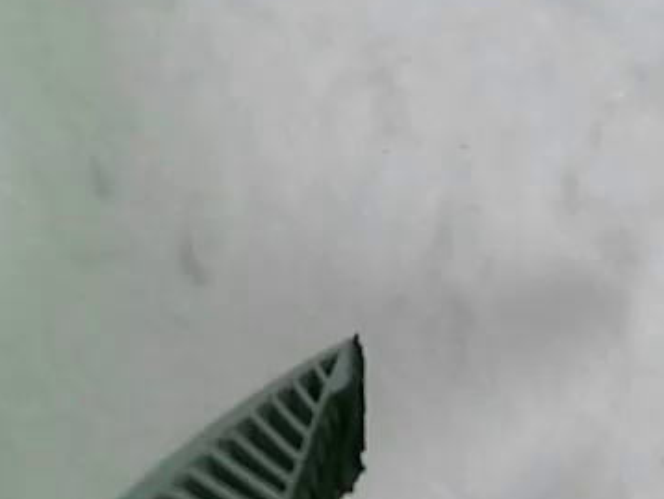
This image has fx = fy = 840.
sensor-to-spot at pixel (546, 190) distance: 6.2 inches
sensor-to-spot at pixel (572, 303) distance: 6.1 inches
sensor-to-spot at pixel (114, 308) distance: 7.0 inches
sensor-to-spot at pixel (136, 401) distance: 6.9 inches
